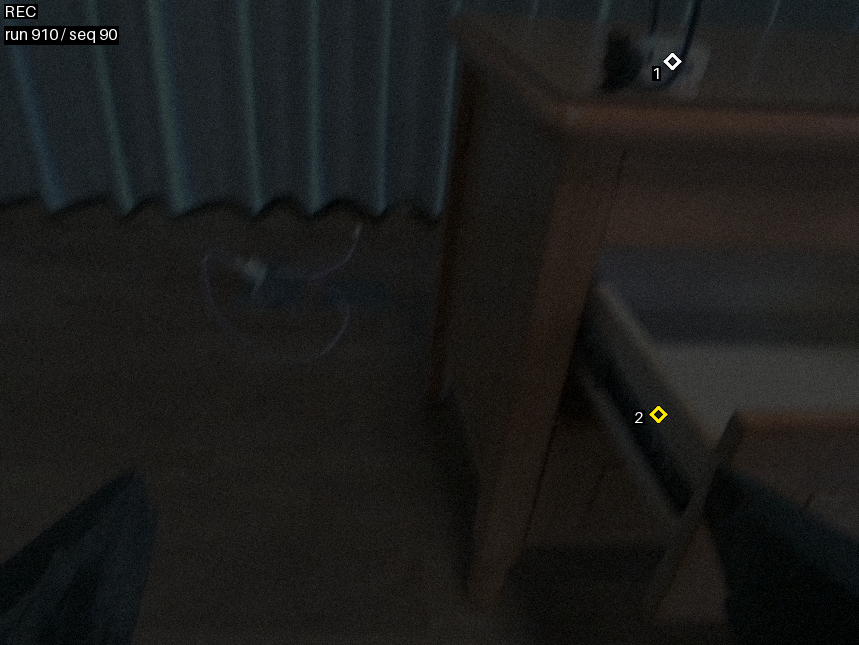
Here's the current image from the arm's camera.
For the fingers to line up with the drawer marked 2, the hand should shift seventeen centimetres to the right.
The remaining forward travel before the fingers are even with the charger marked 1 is thirty-eight centimetres.
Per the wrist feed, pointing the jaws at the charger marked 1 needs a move up.
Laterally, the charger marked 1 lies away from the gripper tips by nineteen centimetres to the right.
